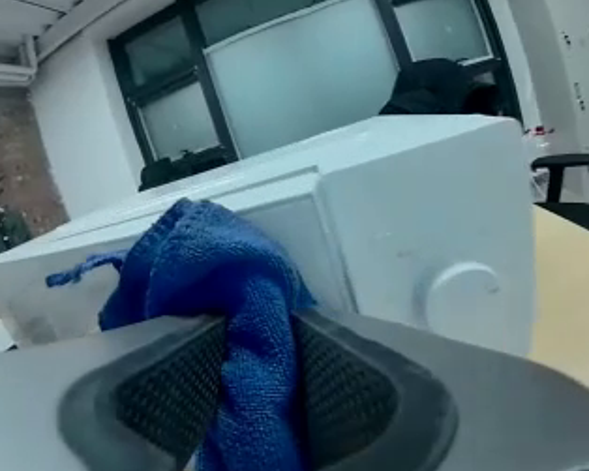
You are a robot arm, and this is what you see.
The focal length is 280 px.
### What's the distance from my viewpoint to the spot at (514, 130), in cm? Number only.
12

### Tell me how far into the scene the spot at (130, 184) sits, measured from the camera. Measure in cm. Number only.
248

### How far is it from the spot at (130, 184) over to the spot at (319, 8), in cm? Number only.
249

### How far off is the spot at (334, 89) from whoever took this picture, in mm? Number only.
2335

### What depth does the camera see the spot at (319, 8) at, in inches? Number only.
80

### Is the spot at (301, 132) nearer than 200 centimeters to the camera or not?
No

